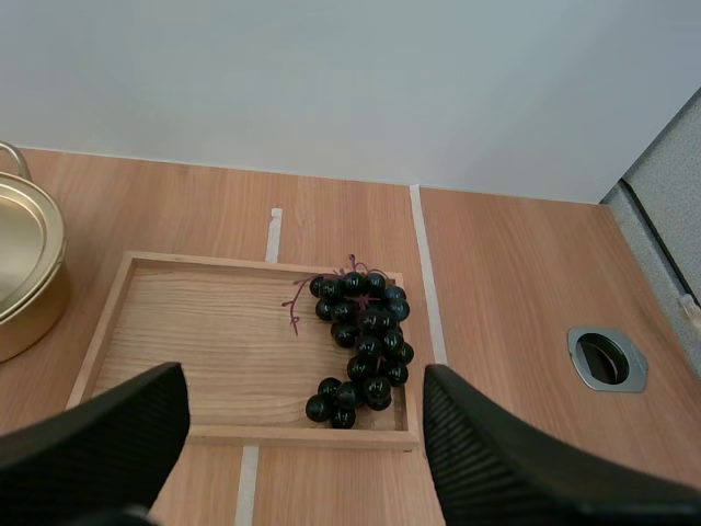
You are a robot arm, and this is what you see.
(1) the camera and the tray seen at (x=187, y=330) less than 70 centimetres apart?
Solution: Yes.
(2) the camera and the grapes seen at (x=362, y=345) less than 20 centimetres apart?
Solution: No.
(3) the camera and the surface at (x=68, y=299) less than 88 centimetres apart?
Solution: Yes.
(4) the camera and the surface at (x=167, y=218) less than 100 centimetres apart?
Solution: Yes.
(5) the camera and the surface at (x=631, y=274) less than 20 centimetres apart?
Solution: No.
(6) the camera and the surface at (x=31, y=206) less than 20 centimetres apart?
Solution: No.
